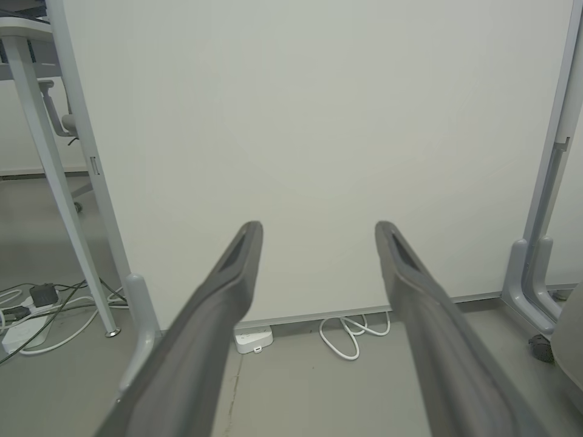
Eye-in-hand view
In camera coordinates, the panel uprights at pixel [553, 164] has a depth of 62.8 cm.
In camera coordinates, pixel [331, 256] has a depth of 70.7 cm.
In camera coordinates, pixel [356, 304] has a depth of 76.7 cm.
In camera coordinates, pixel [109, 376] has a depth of 76.2 cm.
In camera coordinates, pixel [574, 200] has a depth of 66.0 cm.
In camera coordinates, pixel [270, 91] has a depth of 56.4 cm.
